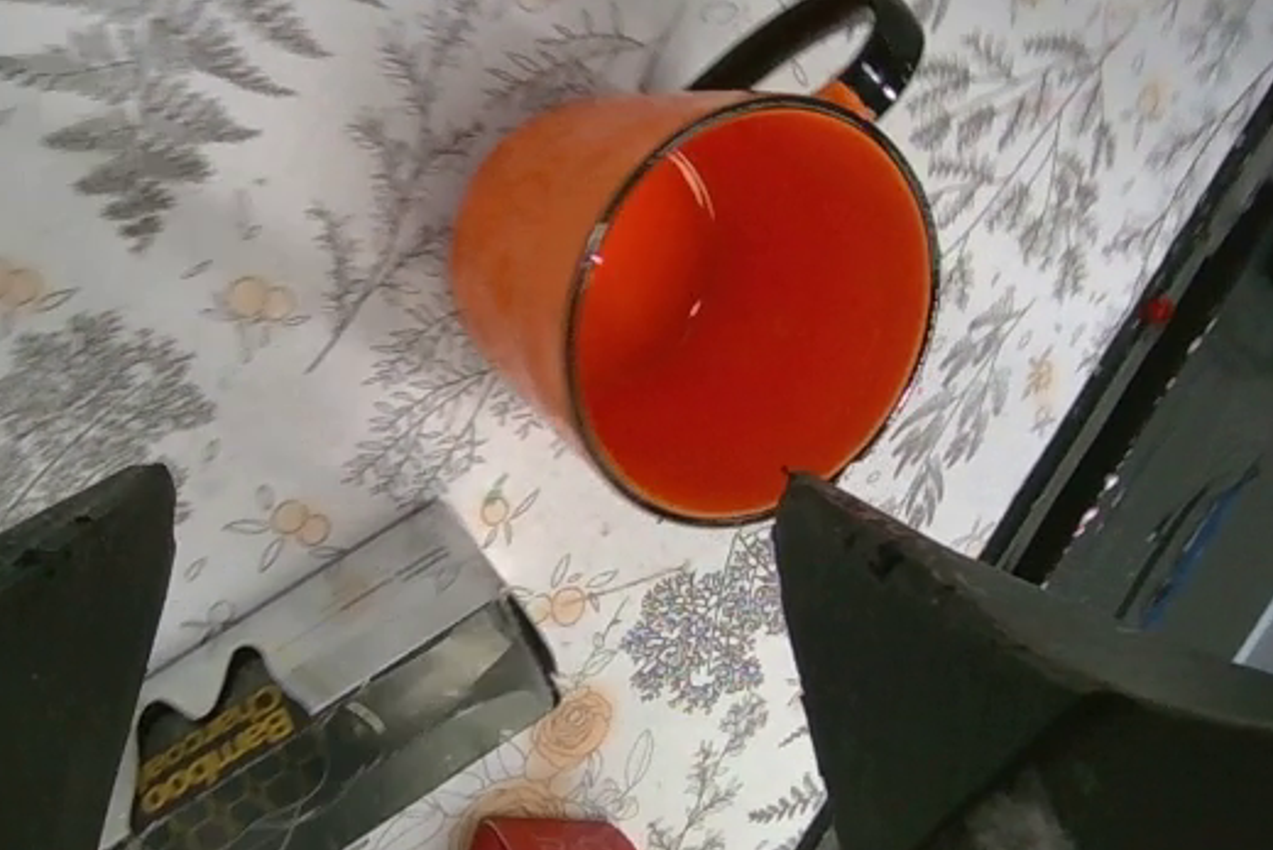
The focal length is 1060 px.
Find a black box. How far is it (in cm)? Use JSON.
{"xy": [373, 679], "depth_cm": 24.7}
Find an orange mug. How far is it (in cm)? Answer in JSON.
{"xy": [696, 248], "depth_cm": 29.4}
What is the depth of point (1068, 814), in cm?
7.3
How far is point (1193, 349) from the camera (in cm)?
37.8
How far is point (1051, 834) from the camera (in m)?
0.075
